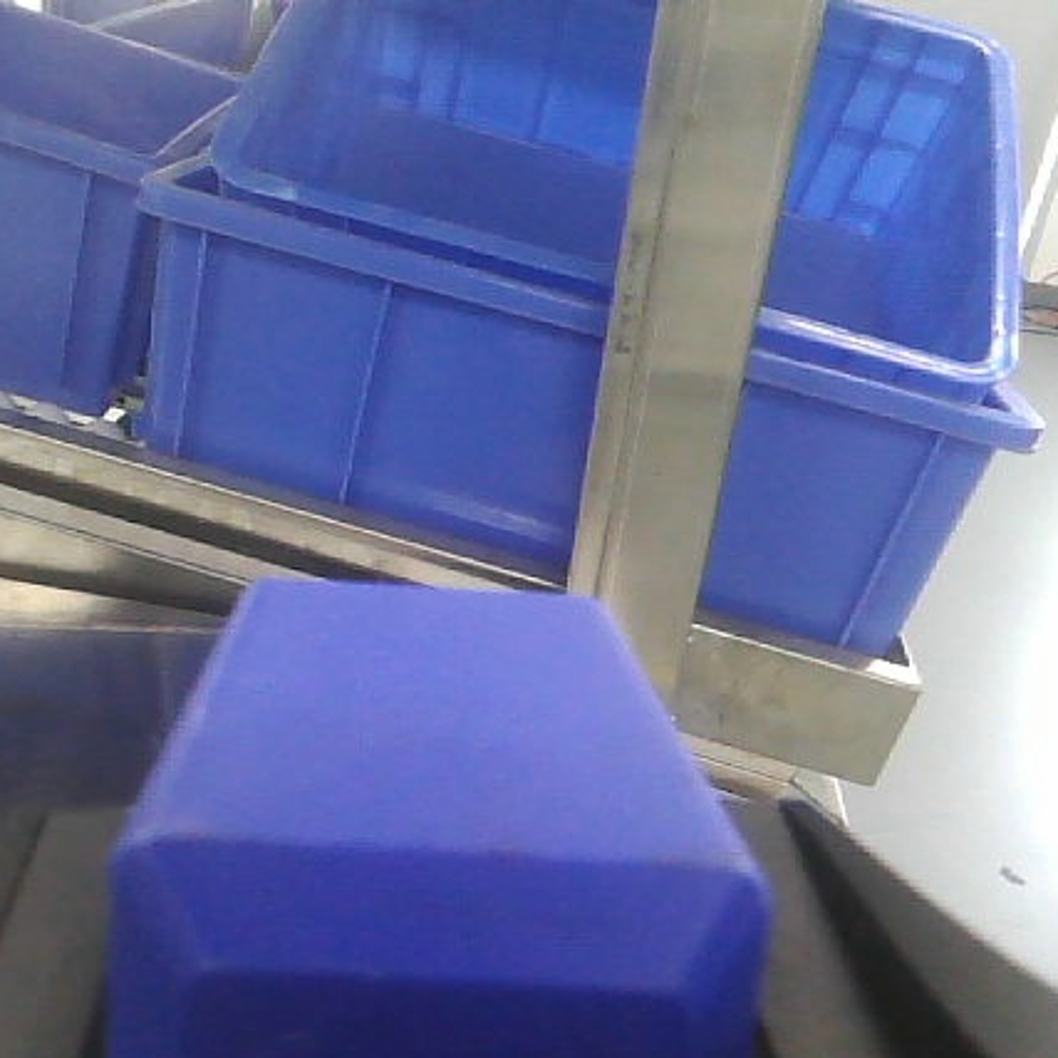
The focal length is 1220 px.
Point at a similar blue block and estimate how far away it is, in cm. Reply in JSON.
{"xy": [439, 893], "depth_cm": 7.3}
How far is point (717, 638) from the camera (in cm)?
65.7
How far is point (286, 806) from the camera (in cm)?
7.6
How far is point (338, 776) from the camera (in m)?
0.081
